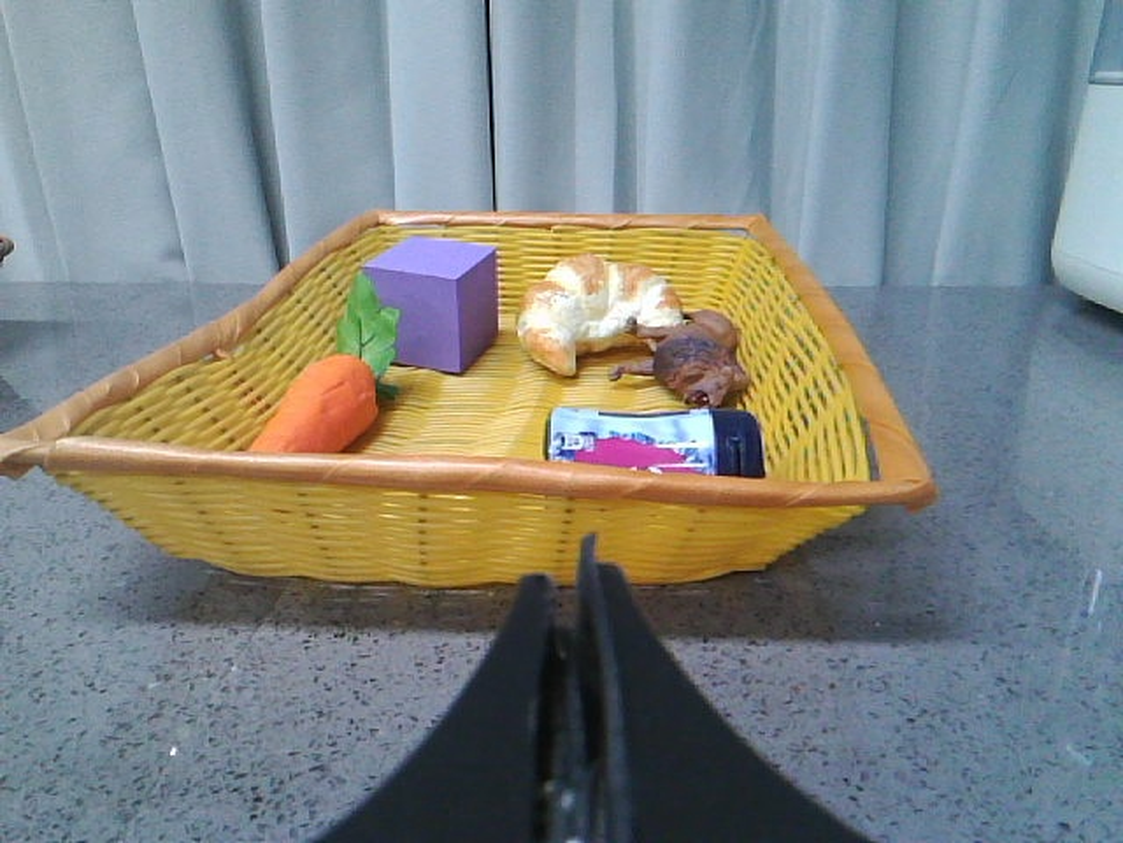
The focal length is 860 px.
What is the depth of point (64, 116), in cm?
74.1
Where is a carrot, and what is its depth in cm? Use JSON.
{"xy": [320, 410], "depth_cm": 38.4}
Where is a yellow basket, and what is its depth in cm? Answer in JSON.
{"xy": [476, 510], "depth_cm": 26.5}
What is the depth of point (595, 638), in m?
0.093
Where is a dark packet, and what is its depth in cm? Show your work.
Pixel: (658, 441)
Edges: (546, 434), (763, 444)
Size in the image = sqrt((763 - 546)^2 + (444 - 434)^2) = 217 px
Actual size ≈ 7.8 cm
Depth = focal length * actual size / size in the image = 860 * 7.8 / 217 = 30.9 cm
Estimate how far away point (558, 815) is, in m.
0.079
